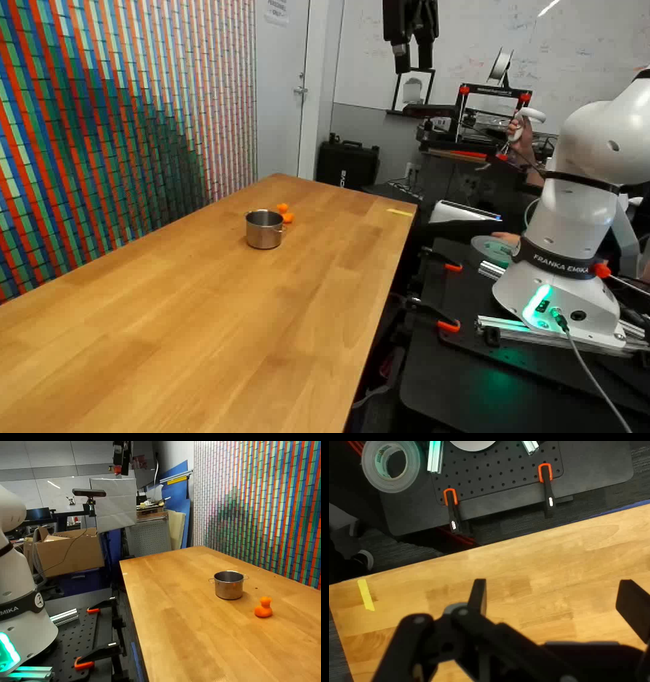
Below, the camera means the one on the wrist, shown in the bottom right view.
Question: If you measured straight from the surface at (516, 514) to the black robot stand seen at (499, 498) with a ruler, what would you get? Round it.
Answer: Looks like 31 inches.

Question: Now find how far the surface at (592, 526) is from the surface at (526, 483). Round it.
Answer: 7 inches or so.

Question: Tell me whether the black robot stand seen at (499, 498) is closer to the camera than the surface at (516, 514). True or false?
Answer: True

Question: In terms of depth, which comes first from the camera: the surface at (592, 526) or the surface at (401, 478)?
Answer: The surface at (592, 526) sits closer.

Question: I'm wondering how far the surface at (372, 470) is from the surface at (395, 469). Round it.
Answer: Approximately 2 inches.

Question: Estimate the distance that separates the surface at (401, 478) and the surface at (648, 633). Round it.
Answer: I'd say 25 inches.

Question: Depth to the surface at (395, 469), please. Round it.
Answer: It's roughly 26 inches from the lens.

